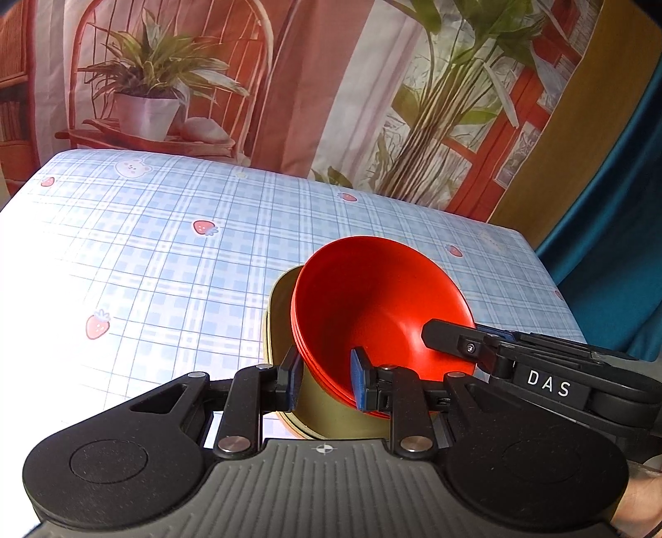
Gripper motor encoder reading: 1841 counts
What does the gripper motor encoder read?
The gripper motor encoder reads 1841 counts.
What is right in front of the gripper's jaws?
A stack of bowls, with a red one on top, is right in front of the jaws.
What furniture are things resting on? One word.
Table
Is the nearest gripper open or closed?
The nearest gripper is open.
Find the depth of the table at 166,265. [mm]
That's 277 millimetres.
